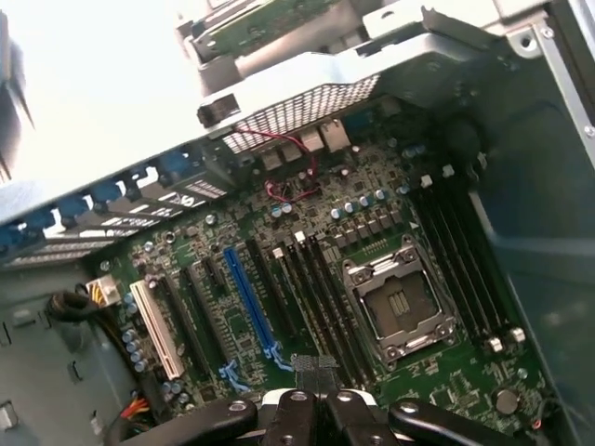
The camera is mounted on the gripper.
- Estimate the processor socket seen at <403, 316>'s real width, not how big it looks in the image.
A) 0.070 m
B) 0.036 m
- A)
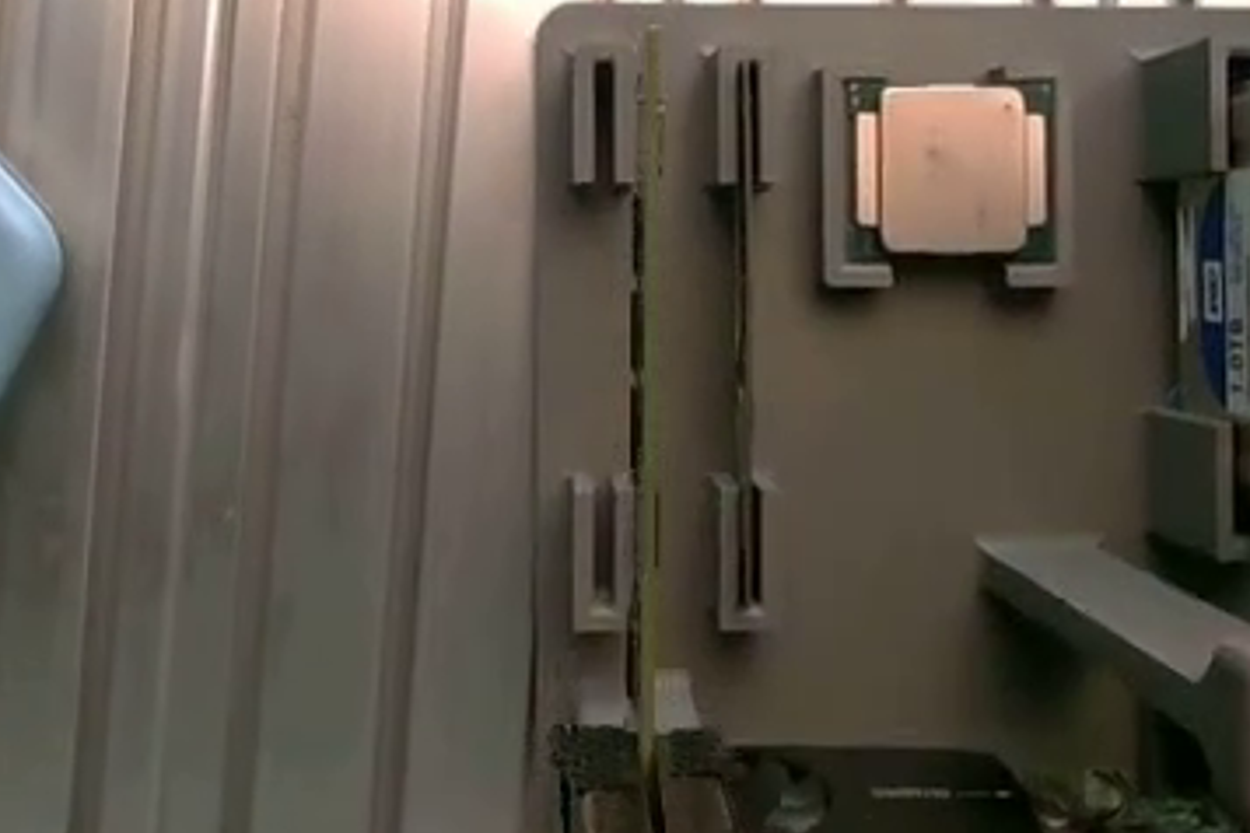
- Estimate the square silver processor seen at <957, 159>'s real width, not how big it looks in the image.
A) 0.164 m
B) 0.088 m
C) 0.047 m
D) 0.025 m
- C)
